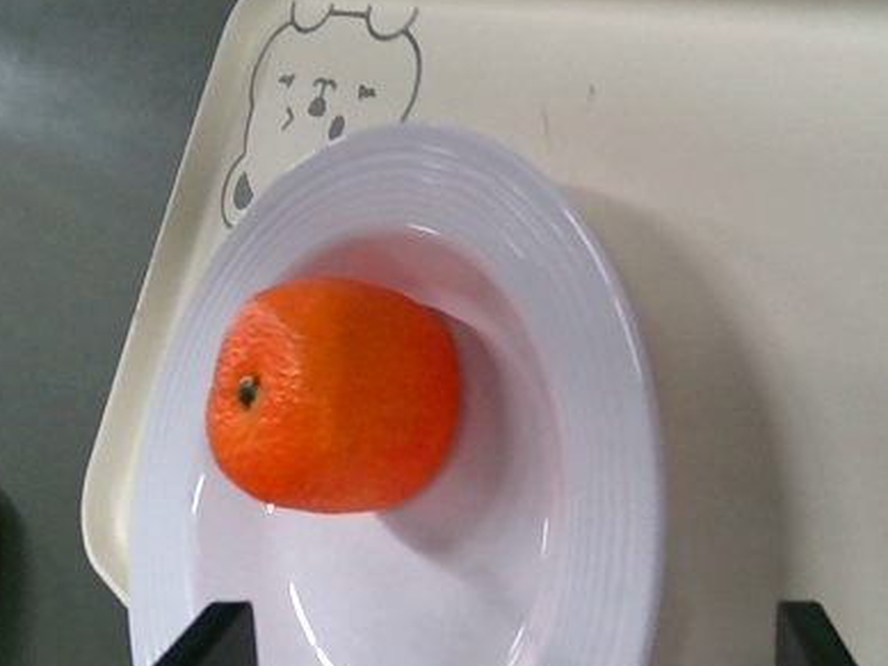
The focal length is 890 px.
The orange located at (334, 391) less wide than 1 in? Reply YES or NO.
NO

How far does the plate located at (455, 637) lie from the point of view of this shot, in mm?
I'd estimate 257 mm.

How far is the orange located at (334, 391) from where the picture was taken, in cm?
It's 22.9 cm away.

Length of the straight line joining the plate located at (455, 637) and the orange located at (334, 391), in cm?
Roughly 8.4 cm in a straight line.

